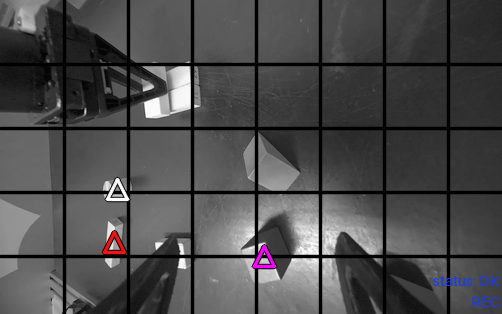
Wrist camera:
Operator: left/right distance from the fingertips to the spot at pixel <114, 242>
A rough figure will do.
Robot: Close to 24 centimetres to the left.
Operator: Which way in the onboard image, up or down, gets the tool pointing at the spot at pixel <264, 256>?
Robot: Down, toward the spot at pixel <264, 256>.
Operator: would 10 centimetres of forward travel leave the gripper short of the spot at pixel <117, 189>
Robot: Yes.
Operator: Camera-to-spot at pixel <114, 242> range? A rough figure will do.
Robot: The depth is 31 centimetres.
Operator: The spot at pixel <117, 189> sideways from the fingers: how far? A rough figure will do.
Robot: My estimate is 22 centimetres to the left.
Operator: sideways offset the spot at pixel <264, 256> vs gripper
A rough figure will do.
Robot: Something like 1 centimetre to the right.
